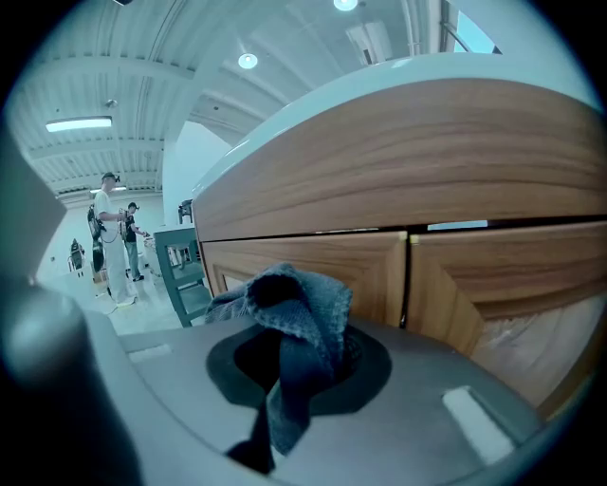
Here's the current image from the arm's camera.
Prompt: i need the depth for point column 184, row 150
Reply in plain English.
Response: The depth of point column 184, row 150 is 234.9 centimetres.

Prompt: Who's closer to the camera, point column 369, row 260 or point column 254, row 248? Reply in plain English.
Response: Of point column 369, row 260 and point column 254, row 248, the lower depth value goes to point column 369, row 260.

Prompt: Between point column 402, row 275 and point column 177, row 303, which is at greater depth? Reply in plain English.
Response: Out of point column 402, row 275 and point column 177, row 303, the one further from the camera is point column 177, row 303.

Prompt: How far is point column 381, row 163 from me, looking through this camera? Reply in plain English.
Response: The photo places point column 381, row 163 at a depth of 6.7 centimetres.

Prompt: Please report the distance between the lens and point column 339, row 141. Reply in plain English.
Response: Point column 339, row 141 is at a depth of 7.8 centimetres.

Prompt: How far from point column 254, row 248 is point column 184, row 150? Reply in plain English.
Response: Measured in 3D, the distance from point column 184, row 150 to point column 254, row 248 is 397.7 centimetres.

